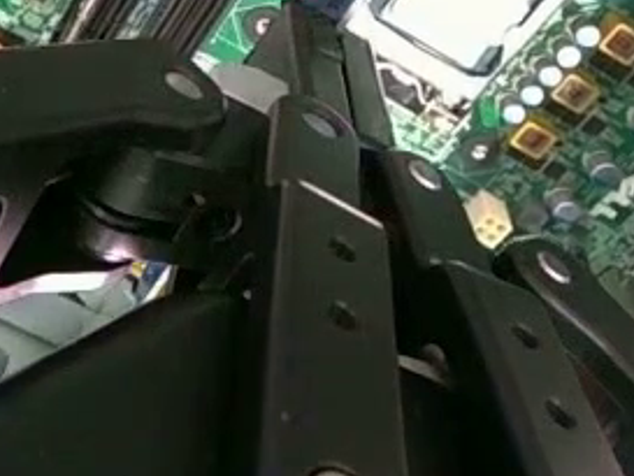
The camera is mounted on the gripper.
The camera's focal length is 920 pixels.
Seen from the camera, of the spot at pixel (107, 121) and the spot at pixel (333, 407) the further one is the spot at pixel (107, 121).
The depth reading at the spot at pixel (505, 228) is 0.285 m.
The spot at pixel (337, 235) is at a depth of 0.098 m.
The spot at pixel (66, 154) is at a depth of 0.100 m.
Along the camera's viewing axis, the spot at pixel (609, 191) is 0.288 m out.
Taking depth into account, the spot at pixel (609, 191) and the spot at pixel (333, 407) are 0.231 m apart.
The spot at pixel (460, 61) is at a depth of 0.252 m.
